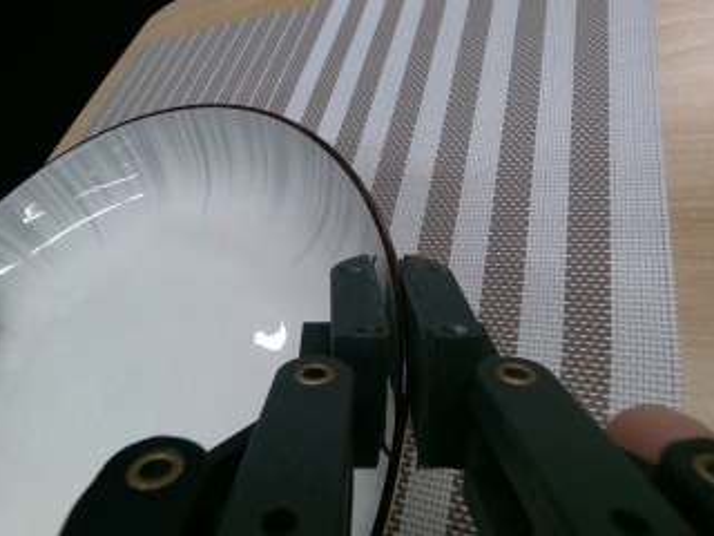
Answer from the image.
- Which sits closer to the camera, the plate near 130,336 or the point at 458,322, in this frame?
- the point at 458,322
- distance camera the point at 190,126
Report lengths in cm.
- 17.2 cm
- Is the point at 681,213 more than 20 cm from where the picture was taken? Reply YES or NO.
- NO
